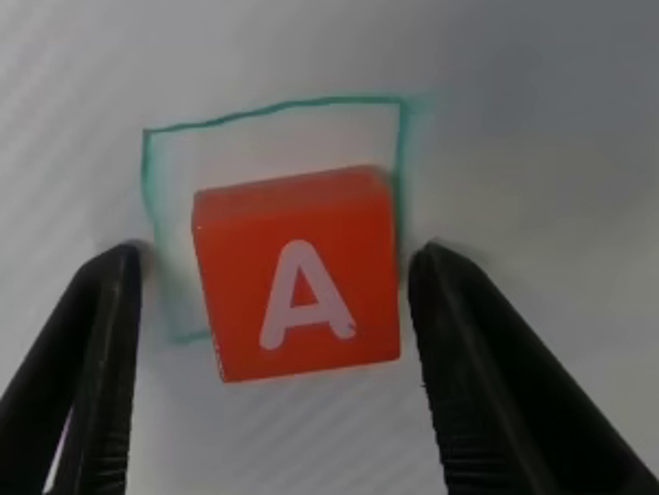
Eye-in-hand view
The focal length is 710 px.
how far is it the surface at (490, 427) to the block located at (295, 271)
A rough figure will do.
Answer:
Around 4 cm.
Is the surface at (490, 427) nearer to the point the photo was taken from than the surface at (326, 93)? Yes or no?
Answer:
Yes.
What's the distance to the block located at (295, 271) from the camera position? A rough figure will do.
Answer:
Around 11 cm.
